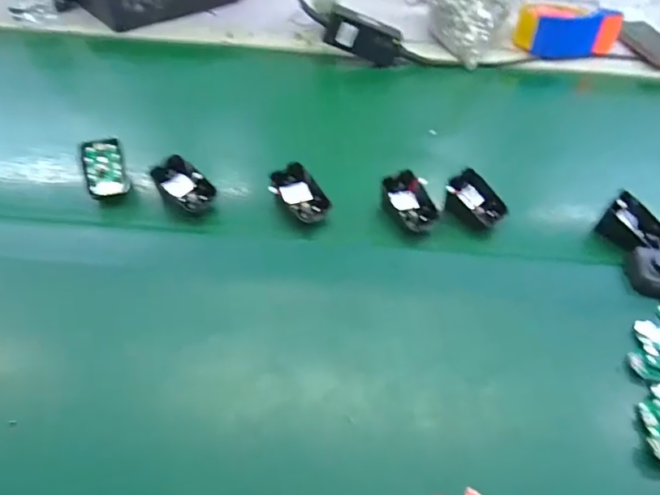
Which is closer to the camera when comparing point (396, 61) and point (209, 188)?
point (209, 188)

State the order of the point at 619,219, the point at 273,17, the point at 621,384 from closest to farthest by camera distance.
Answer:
1. the point at 621,384
2. the point at 619,219
3. the point at 273,17

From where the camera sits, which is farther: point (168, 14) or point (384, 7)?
point (384, 7)

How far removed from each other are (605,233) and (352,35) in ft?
1.440

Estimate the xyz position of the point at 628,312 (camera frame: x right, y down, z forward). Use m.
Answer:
(0.285, 0.062, 0.452)

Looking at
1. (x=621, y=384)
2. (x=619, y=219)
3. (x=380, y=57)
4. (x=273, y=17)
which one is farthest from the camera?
(x=273, y=17)

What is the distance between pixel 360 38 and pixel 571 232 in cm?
40.6

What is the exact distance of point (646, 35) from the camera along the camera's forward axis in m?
0.911

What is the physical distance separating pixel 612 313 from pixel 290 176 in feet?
1.134

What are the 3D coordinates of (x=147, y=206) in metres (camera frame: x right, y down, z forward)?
(-0.210, -0.047, 0.553)

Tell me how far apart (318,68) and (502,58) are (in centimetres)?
29.9

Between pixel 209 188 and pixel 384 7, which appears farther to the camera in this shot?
pixel 384 7

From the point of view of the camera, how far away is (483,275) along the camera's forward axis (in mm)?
499

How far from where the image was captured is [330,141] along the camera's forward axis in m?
0.788

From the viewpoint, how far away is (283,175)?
51.4cm

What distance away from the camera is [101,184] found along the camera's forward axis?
51.0cm

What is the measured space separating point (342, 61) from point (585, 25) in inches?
15.28

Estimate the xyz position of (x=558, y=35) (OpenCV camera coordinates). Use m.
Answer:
(0.367, -0.341, 0.761)

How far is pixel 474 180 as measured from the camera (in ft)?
1.740

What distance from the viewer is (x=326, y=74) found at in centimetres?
76.9

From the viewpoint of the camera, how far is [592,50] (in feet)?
2.532

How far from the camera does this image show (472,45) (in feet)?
2.445

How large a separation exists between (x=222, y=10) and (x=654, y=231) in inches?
29.19
